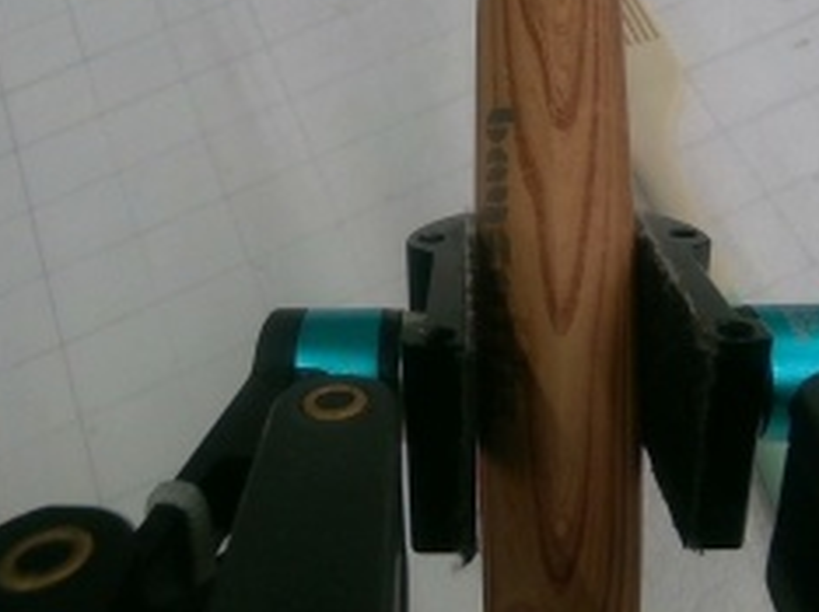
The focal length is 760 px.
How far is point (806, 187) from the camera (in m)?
0.181
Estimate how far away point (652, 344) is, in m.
0.080
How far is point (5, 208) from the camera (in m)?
0.194
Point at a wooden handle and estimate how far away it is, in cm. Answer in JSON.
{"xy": [551, 278], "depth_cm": 7.8}
